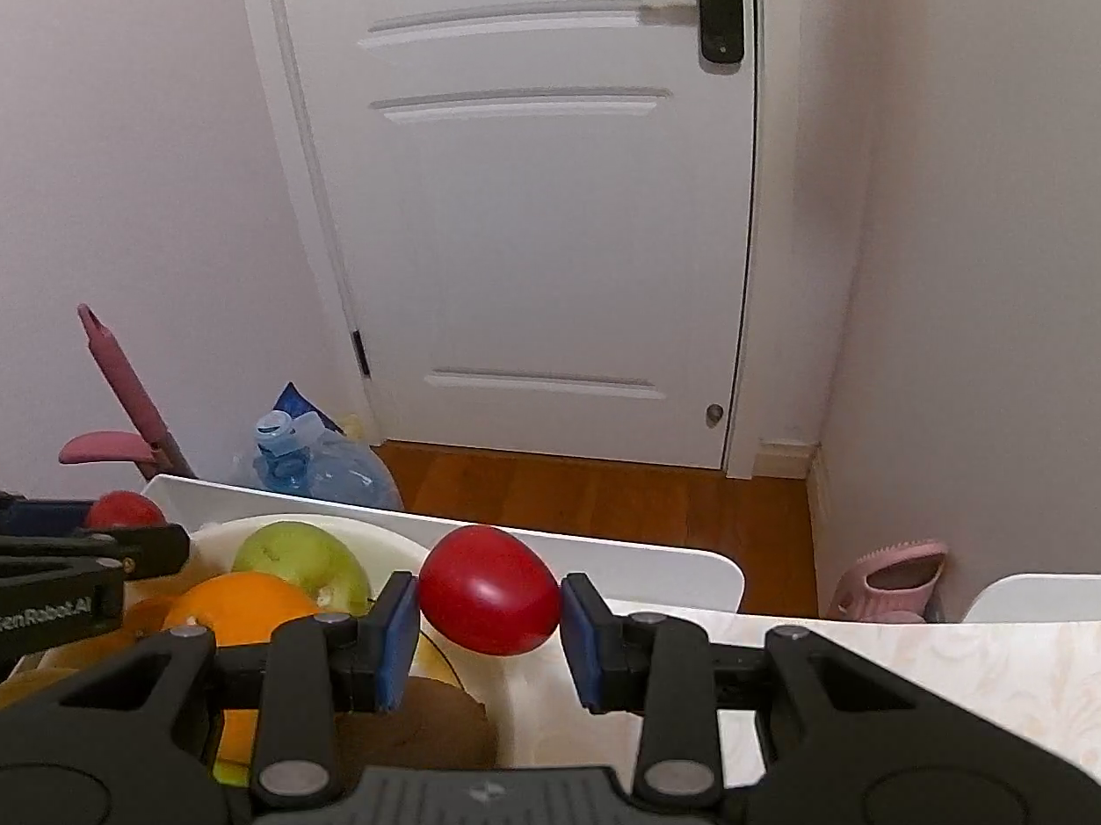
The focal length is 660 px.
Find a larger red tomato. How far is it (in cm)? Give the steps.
Location: (487, 592)
Endpoints: (430, 553), (550, 633)
Size in the image = sqrt((550 - 430)^2 + (633 - 553)^2) = 144 px
Actual size: about 3.0 cm
Distance from the camera = focal length * actual size / size in the image = 660 * 3.0 / 144 = 13.8 cm
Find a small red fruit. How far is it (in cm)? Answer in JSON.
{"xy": [116, 509], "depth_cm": 20.6}
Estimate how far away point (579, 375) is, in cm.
125.8
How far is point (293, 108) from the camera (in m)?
1.013
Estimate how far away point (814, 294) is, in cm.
100.8
